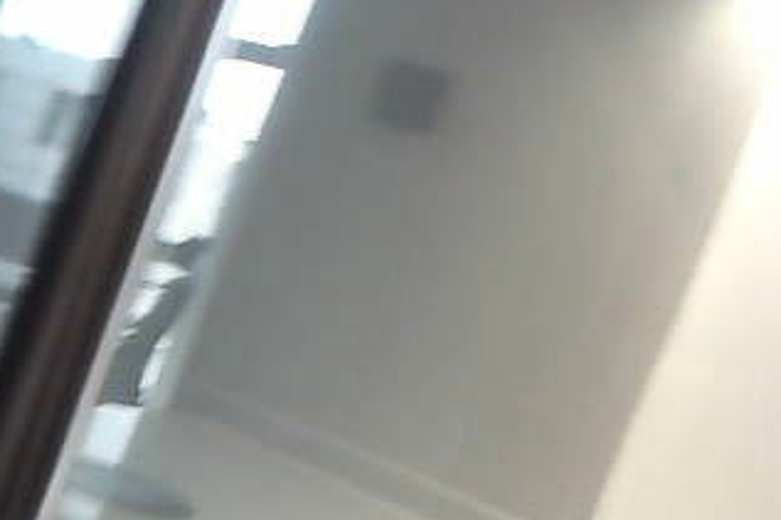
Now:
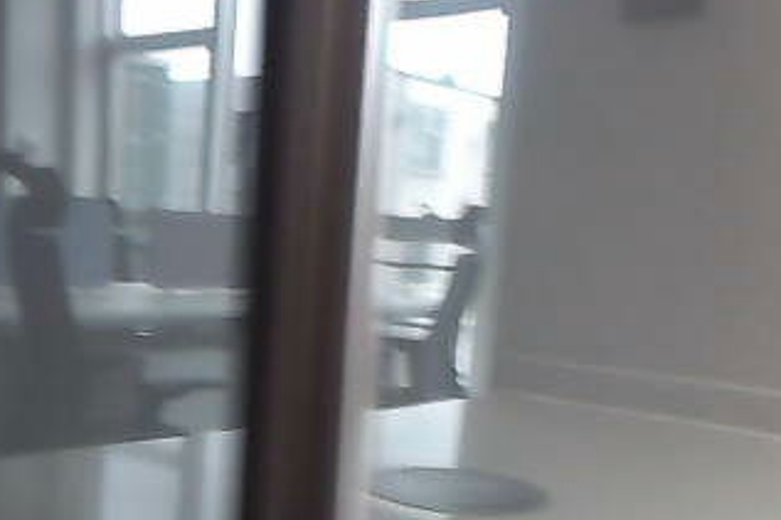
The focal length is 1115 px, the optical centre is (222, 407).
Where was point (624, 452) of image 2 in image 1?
[269, 477]
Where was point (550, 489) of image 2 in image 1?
[196, 502]
